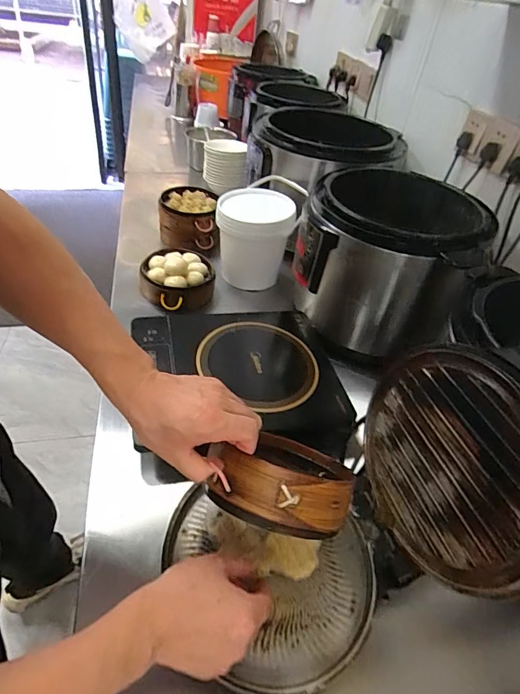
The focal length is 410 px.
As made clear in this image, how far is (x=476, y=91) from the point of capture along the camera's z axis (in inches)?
38.80

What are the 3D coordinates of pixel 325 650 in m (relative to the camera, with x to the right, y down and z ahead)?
(0.068, 0.315, 0.456)

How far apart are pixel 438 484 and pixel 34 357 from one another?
5.820 ft

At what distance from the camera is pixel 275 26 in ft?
6.46

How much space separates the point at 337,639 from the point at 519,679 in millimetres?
431

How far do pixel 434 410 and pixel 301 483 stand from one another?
0.586 ft

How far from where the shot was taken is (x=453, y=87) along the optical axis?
1.02 metres

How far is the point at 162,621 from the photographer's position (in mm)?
359

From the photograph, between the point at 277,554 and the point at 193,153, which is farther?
the point at 193,153

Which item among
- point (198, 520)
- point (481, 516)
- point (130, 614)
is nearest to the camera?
point (130, 614)

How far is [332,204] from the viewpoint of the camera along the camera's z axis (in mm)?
720

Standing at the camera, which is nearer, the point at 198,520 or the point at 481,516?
the point at 481,516

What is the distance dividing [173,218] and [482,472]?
2.841ft

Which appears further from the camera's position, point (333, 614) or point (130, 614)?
point (333, 614)

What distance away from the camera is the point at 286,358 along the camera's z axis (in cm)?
78.8

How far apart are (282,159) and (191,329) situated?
469 mm

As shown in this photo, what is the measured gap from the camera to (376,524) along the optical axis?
0.54 m

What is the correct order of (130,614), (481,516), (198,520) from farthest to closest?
(198,520) > (481,516) > (130,614)

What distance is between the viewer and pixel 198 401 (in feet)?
1.31

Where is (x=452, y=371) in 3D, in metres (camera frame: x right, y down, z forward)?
(0.207, 0.025, 0.449)

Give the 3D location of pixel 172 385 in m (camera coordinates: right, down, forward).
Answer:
(-0.089, 0.037, 0.413)

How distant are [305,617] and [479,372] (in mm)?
325

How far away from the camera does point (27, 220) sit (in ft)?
1.22
